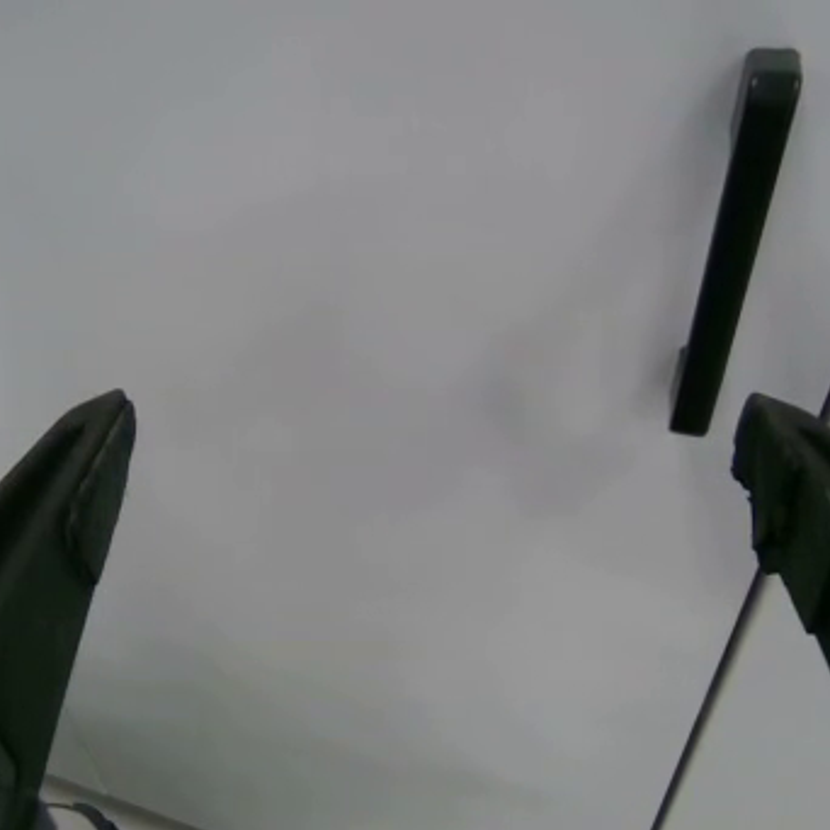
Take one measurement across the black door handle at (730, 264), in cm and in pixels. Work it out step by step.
Actual span ≈ 8.9 cm
Edge pixels: (693, 433), (778, 49)
Span in pixels = √((778 − 693)² + (433 − 49)²) = 393 px
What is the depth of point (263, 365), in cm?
26.8
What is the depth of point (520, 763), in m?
0.361
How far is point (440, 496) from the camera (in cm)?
27.7
